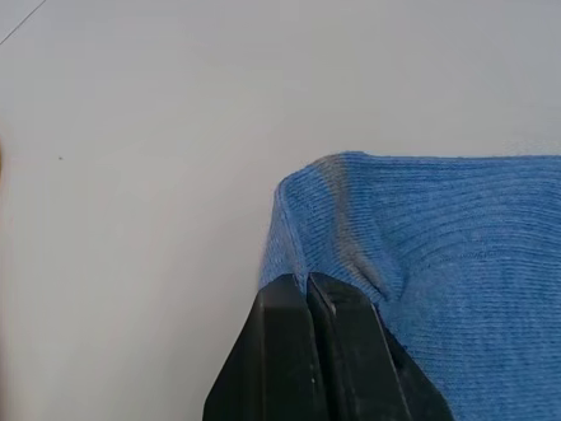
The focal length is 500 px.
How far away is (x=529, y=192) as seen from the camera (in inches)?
4.67

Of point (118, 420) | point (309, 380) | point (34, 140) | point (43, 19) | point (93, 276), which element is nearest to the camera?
point (309, 380)

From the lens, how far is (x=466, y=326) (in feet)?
0.32

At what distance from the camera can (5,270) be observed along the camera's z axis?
0.14m

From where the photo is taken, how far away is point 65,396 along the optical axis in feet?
0.36

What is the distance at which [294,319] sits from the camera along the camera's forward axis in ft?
0.24

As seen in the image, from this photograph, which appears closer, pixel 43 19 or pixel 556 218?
pixel 556 218

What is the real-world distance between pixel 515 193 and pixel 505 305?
0.03m

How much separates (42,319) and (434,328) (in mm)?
94

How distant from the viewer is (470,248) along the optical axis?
0.359 feet

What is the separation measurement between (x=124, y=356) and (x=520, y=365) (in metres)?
0.08

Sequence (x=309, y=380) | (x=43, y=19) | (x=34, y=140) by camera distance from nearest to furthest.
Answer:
1. (x=309, y=380)
2. (x=34, y=140)
3. (x=43, y=19)

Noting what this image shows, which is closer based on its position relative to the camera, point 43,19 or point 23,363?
point 23,363

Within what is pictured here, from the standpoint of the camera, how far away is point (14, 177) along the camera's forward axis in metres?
0.16

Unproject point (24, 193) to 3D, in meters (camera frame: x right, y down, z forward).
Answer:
(-0.082, -0.005, 0.158)

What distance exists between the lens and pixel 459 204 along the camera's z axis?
0.387 ft

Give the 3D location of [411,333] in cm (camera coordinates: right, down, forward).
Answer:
(2.6, 2.4, 9.9)

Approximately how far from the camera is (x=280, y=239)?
0.11m

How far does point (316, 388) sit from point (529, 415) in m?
0.05

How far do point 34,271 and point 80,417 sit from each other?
0.05m

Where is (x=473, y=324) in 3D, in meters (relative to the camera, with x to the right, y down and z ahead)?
(0.038, 0.023, 0.099)

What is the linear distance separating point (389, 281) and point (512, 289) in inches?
0.95

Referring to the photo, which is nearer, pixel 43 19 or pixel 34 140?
pixel 34 140
